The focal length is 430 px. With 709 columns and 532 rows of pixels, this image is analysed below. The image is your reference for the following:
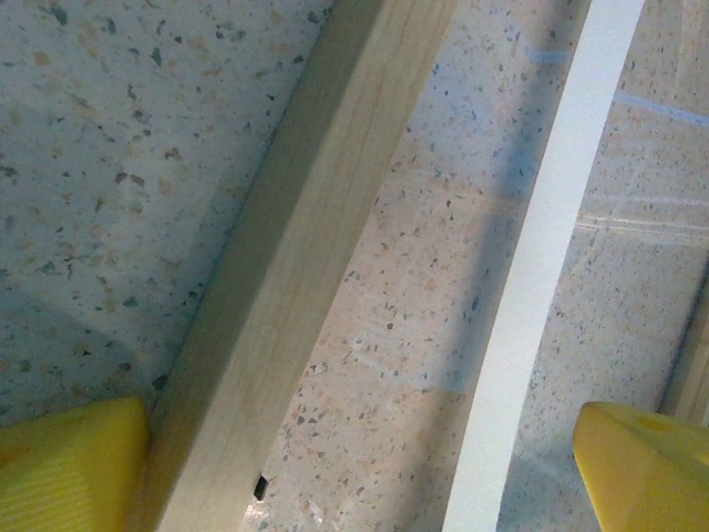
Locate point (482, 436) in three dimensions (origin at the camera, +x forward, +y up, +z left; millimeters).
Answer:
(168, -67, -50)

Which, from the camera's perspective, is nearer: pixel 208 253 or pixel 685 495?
pixel 685 495

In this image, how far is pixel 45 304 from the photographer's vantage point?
0.281 feet

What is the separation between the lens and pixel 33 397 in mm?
87

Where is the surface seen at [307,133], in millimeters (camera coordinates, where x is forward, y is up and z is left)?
(94, 29, 10)

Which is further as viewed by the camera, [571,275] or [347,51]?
[571,275]

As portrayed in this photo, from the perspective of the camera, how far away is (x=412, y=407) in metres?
0.153

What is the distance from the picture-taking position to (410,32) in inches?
3.78

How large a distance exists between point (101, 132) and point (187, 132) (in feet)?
0.056

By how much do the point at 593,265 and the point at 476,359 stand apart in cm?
8.8

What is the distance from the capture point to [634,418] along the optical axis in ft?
0.263

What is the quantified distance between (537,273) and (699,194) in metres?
0.186

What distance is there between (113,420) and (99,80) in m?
0.066

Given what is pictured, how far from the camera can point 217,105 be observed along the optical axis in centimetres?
9.8

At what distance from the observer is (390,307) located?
0.455 feet

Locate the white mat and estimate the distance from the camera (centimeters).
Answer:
(543, 278), 17.2 centimeters

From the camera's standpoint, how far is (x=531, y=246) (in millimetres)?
169

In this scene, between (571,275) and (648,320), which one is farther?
(648,320)
